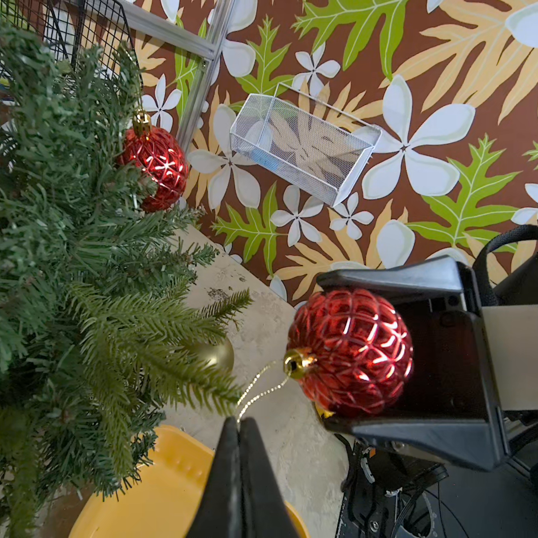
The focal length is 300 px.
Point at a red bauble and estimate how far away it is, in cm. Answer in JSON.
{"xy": [349, 348], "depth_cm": 11.8}
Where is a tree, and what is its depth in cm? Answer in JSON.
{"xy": [45, 361], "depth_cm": 16.3}
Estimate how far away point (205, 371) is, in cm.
13.7
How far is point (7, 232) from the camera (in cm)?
11.3
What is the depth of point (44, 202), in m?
0.14
